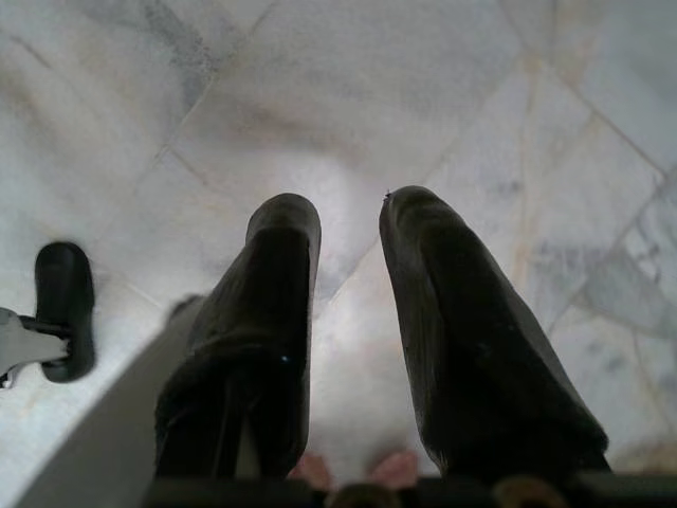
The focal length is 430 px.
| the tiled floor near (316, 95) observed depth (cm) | 59 |
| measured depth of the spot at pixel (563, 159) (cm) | 63 |
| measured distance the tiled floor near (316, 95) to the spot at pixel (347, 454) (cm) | 52 |
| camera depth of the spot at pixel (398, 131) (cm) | 60 |
